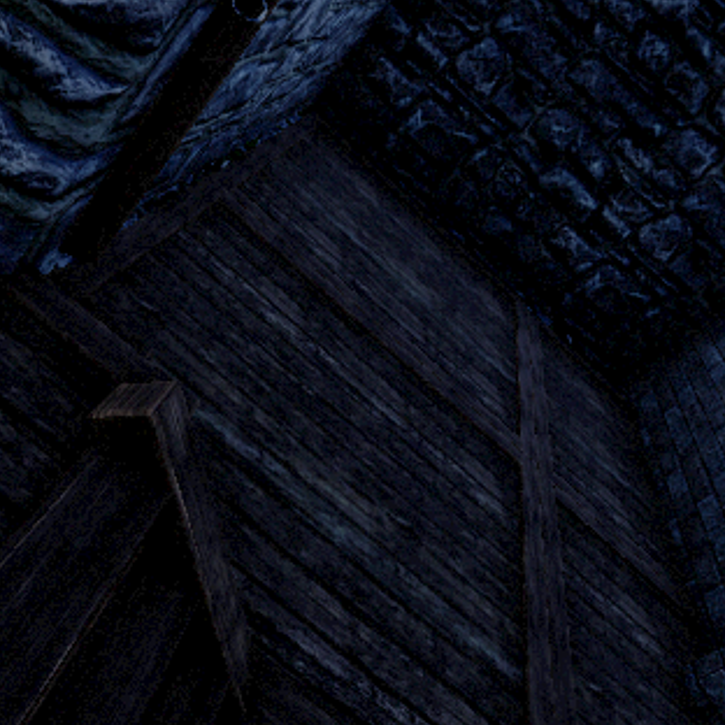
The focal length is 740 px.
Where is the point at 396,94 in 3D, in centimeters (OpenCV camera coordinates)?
(31, -272, 757)

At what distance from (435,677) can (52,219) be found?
2.35 m

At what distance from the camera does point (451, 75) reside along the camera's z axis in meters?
7.48

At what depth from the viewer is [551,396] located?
22.0 feet

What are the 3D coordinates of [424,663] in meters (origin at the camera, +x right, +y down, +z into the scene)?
(0.24, 1.26, 3.16)

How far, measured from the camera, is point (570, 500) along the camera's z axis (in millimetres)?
5325

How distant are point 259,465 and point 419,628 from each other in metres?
0.99

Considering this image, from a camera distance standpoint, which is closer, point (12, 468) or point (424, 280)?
point (12, 468)

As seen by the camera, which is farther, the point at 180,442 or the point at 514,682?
the point at 514,682

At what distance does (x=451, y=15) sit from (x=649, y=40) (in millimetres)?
1867

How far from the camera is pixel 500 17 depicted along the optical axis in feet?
23.5

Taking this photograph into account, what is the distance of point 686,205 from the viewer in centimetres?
777

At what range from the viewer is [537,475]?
519cm

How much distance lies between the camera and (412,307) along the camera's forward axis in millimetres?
5775

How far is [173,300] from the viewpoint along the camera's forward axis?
3.61m

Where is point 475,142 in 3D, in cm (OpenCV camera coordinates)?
(113, -227, 779)

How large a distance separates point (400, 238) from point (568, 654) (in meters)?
3.89

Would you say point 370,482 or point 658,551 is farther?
point 658,551

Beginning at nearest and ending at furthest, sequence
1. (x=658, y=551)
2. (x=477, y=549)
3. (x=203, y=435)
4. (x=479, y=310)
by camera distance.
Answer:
1. (x=203, y=435)
2. (x=477, y=549)
3. (x=658, y=551)
4. (x=479, y=310)

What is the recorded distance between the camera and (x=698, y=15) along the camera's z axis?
7202 millimetres

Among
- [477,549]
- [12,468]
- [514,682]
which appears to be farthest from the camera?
[477,549]

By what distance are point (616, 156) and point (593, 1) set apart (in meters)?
1.48

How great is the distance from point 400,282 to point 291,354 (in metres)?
2.12
